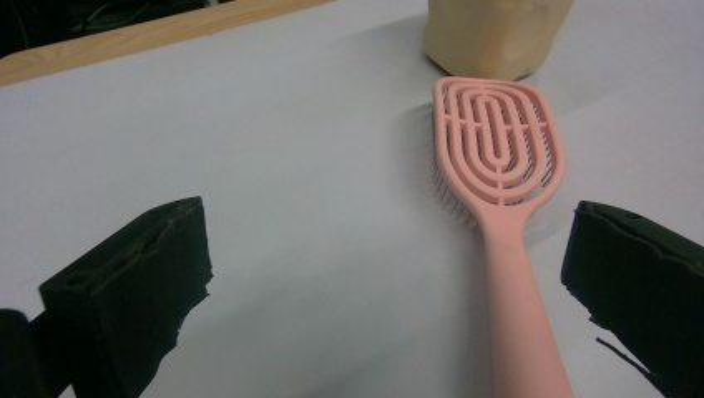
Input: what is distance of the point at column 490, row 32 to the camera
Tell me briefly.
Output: Somewhere near 10 inches.
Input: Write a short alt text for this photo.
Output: A pink hairbrush lies on a white table between the dark jaws of a gripper.
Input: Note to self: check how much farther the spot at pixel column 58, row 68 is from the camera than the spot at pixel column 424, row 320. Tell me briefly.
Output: 6 inches farther.
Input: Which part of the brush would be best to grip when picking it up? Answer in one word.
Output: Handle
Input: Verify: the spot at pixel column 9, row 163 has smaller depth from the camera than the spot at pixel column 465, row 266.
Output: Nope
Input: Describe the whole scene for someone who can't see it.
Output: A pink brush with a looping, open-pattern head rests bristles down on a plain white surface. Part of a beige object stands just behind its head, and a strip of light wood runs along the far edge at the upper left. Two dark, rough-edged gripper fingers reach in from the left and right sides.
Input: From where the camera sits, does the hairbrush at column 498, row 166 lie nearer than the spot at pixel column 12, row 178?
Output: Yep
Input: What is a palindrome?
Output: A palindrome is a word or phrase that reads the same forwards and backwards, such as "level".
